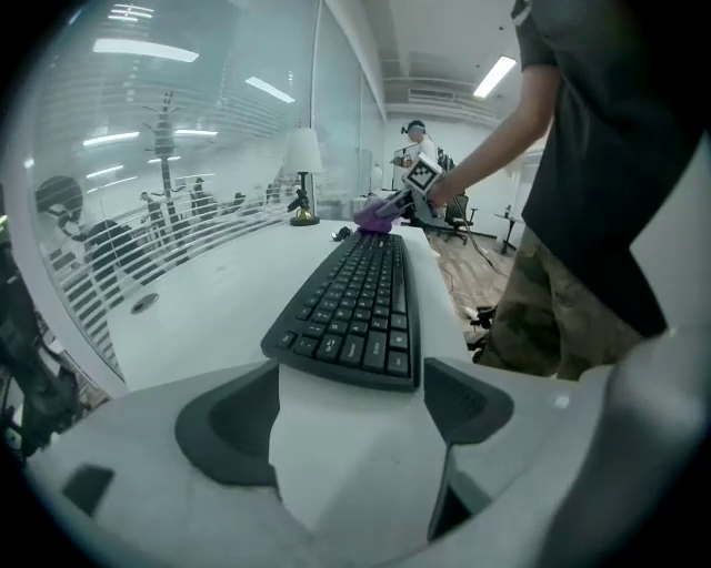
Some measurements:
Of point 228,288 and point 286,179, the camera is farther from point 286,179.
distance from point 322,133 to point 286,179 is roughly 46.9 centimeters
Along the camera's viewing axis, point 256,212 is 54.5 centimeters out.
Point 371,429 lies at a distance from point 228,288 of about 28.5 centimeters.
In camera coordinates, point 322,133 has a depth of 79.8 centimeters.
